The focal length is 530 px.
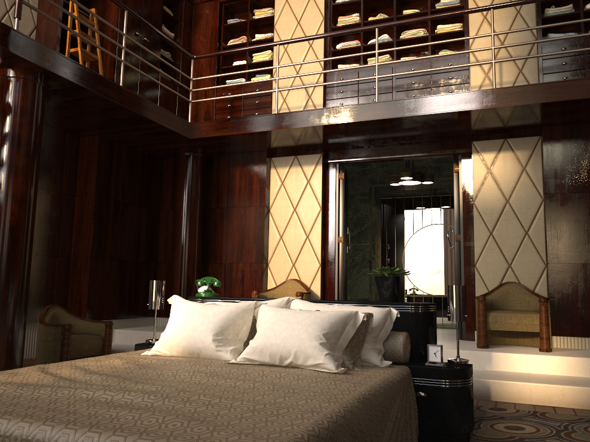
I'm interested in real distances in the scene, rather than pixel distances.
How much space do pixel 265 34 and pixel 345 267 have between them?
289 cm

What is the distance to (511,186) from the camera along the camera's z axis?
15.9ft

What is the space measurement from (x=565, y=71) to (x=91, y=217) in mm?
4666

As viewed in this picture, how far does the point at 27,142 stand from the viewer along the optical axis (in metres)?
3.64

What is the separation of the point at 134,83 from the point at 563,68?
4.18 meters

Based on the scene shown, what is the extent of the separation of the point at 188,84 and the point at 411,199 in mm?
3233

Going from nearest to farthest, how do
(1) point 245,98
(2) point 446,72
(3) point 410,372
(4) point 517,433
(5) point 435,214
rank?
1. (3) point 410,372
2. (4) point 517,433
3. (2) point 446,72
4. (1) point 245,98
5. (5) point 435,214

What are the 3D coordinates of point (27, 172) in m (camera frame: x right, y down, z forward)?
(-1.83, -0.33, 3.63)

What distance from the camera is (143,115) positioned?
4652 millimetres

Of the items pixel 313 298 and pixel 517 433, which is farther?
pixel 313 298

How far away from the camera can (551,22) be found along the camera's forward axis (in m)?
5.14

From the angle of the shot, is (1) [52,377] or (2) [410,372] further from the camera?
(2) [410,372]

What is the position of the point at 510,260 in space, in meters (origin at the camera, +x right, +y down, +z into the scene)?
(1.93, 0.35, 4.77)

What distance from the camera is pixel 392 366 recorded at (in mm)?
2460

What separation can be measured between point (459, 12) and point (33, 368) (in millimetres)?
4149

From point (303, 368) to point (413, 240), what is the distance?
495 cm

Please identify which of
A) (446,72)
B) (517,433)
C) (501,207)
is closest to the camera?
(517,433)

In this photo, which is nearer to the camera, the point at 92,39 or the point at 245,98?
the point at 92,39

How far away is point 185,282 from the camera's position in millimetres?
5486

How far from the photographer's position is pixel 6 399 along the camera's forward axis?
1591 mm

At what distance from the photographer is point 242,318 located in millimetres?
2550

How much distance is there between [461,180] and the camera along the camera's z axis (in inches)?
203

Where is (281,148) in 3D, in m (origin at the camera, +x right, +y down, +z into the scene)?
(-0.15, -0.77, 5.64)
